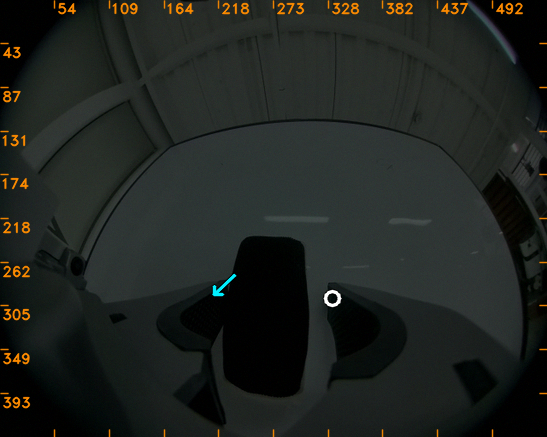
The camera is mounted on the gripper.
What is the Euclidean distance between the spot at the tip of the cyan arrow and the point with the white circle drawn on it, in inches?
~3.8in
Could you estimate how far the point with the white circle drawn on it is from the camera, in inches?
~3.7in
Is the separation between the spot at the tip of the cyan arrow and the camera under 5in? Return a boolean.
true
